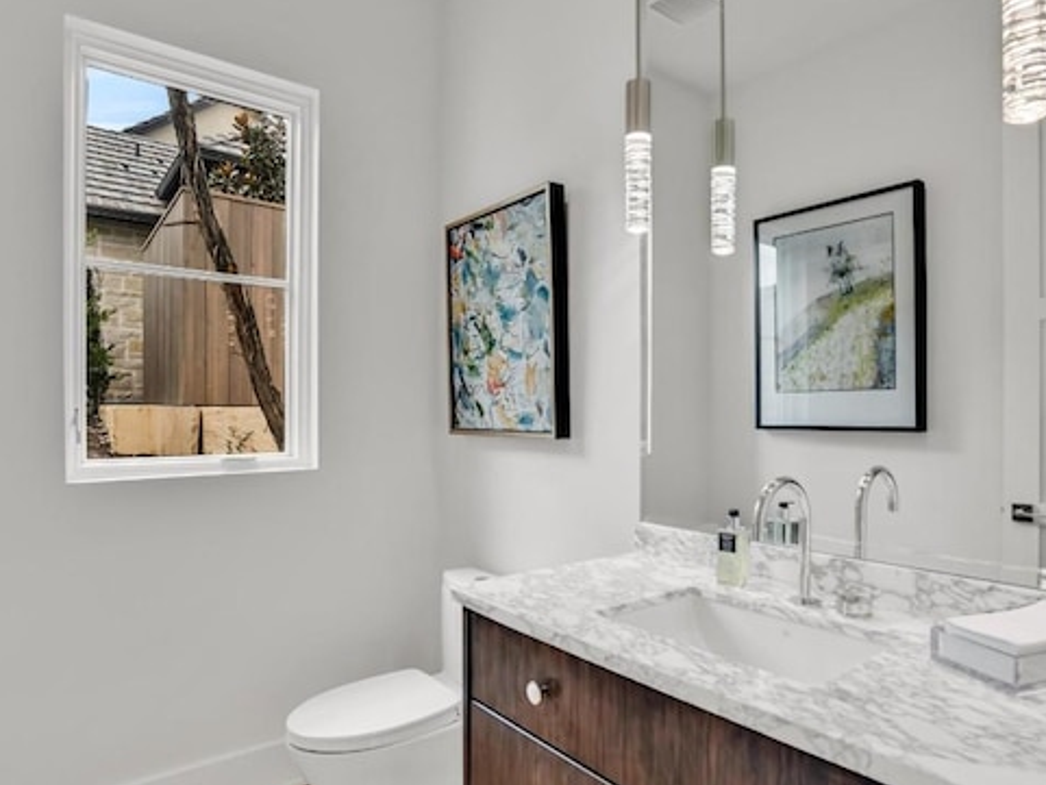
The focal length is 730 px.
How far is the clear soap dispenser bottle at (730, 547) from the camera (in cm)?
154.2
